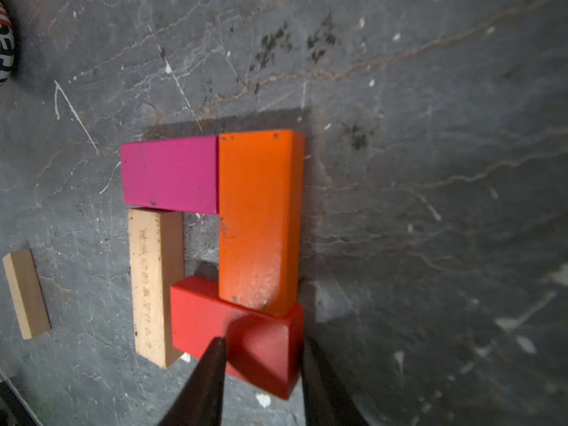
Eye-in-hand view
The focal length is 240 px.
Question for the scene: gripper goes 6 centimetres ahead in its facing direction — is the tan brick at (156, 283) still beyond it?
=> No.
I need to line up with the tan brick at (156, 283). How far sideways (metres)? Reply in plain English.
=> The sideways correction needed to align the end effector with the tan brick at (156, 283) is 0.054 metres to the left.
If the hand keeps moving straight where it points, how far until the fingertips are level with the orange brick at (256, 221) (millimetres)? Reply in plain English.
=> To be level with the orange brick at (256, 221), the gripper must still advance 11 millimetres.
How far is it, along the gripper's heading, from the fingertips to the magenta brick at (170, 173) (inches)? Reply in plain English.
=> The approach-axis offset between the TCP and the magenta brick at (170, 173) is 1.4 inches.
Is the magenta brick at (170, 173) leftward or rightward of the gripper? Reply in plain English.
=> With the gripper as reference, the magenta brick at (170, 173) sits to the left.
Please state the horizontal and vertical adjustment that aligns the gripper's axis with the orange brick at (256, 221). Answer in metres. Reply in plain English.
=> The alignment correction needed for the orange brick at (256, 221) in the gripper frame is 0.004 metres to the left and 0.048 metres up.
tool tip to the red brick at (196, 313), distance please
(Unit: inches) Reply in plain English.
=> The red brick at (196, 313) is located 1.3 inches from the end effector's fingertips.
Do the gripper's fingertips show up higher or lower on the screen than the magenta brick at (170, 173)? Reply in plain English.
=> The gripper's fingertips are lower in the 2D image.
